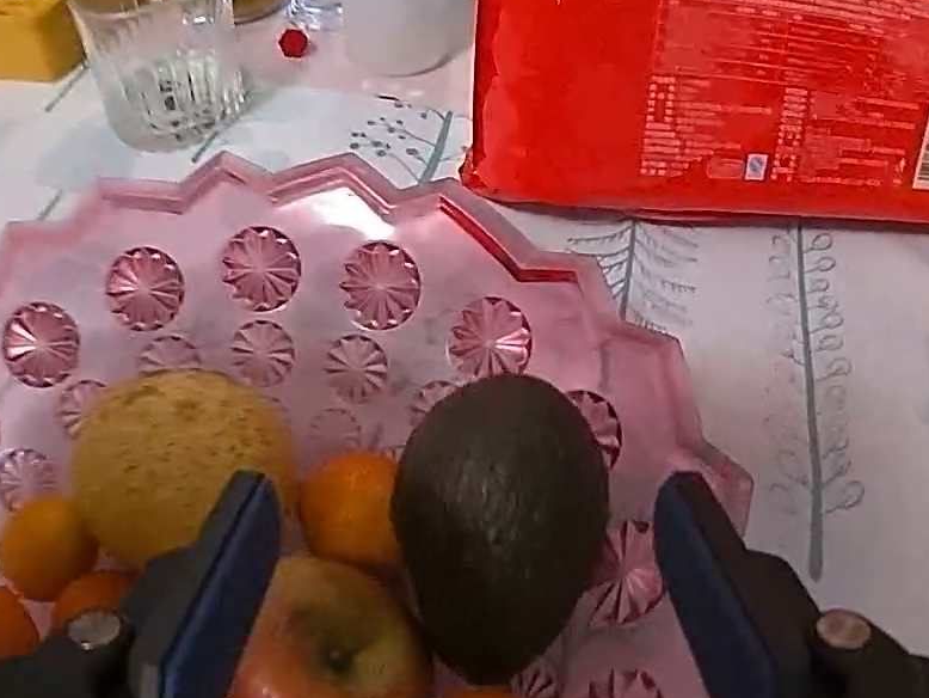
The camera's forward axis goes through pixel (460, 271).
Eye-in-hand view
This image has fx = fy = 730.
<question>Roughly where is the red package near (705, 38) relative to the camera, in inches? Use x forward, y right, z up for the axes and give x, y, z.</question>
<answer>(10.3, 3.7, 3.9)</answer>
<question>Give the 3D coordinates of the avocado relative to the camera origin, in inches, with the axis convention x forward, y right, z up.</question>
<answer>(6.5, 0.3, -1.9)</answer>
